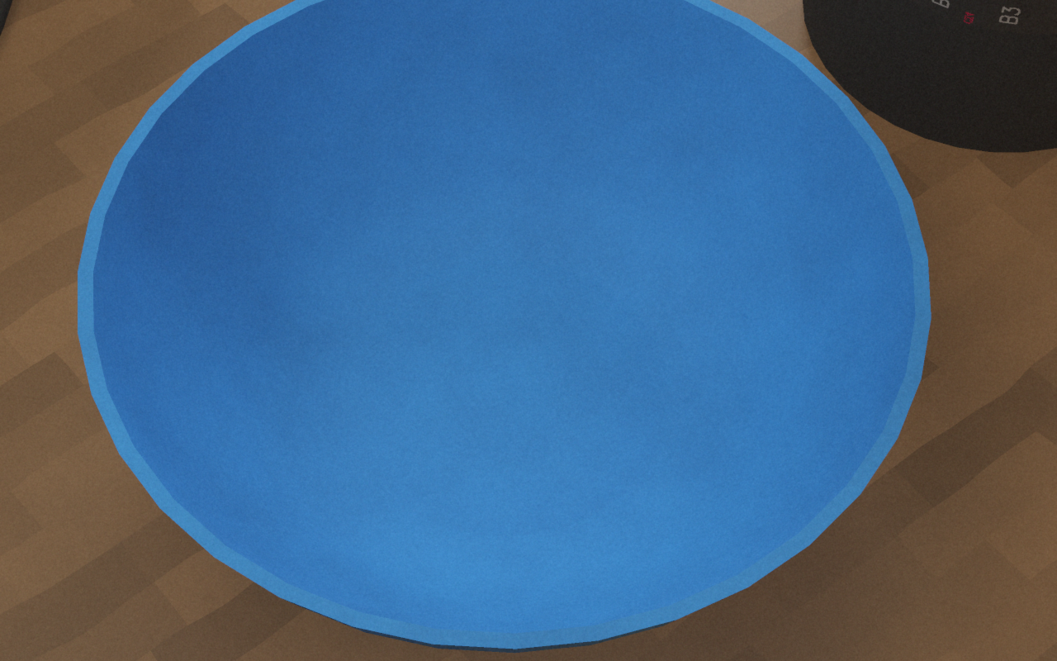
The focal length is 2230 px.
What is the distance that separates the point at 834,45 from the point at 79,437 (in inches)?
7.64

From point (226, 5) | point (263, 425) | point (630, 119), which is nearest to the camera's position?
point (263, 425)

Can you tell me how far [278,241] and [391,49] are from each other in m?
0.048

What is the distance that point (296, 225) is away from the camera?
0.479m

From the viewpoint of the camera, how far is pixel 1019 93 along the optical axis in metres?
0.495

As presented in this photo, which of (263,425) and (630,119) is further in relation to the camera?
(630,119)

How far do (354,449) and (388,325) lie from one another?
3.2 centimetres

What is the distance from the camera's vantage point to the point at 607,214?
0.490 meters

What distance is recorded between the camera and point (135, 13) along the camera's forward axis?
53.4 centimetres

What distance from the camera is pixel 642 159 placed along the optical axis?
19.16 inches

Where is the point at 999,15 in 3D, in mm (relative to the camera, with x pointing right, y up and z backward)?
(101, 67, -476)

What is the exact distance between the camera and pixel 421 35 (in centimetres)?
48.2

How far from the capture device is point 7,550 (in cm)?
45.0

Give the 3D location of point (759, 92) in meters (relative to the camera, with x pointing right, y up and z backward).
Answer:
(0.049, 0.050, -0.470)

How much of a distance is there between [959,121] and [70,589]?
8.73 inches

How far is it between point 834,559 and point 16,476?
16.9 centimetres

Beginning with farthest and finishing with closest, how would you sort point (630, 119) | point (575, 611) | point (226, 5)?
1. point (226, 5)
2. point (630, 119)
3. point (575, 611)

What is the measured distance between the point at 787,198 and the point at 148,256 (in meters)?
0.133

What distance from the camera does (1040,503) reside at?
459mm

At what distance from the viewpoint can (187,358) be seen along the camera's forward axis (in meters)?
0.450

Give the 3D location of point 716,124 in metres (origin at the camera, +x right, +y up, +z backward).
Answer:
(0.040, 0.044, -0.478)

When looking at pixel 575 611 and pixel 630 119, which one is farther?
pixel 630 119
